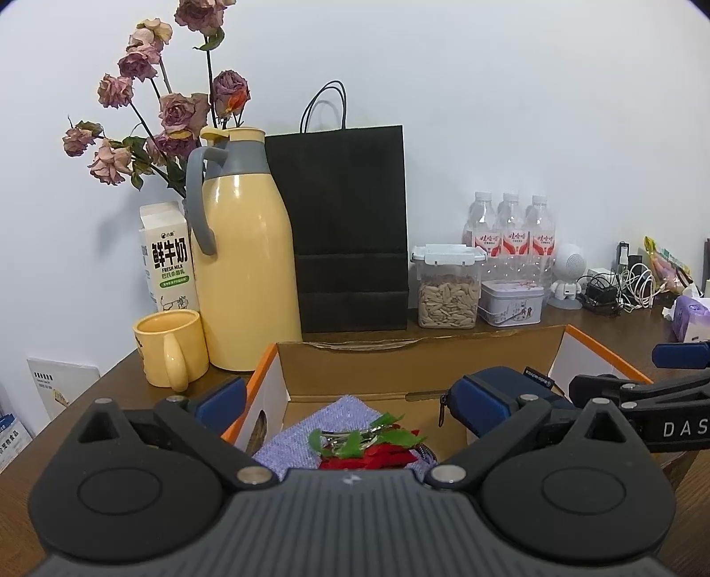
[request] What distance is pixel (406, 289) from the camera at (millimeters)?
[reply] 526 mm
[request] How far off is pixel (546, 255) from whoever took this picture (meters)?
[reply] 0.566 m
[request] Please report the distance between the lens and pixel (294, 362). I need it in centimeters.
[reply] 32.9 cm
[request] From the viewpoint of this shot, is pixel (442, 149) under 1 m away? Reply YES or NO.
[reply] YES
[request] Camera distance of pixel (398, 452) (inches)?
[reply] 6.0 in
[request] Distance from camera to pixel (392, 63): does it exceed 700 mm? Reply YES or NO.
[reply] NO
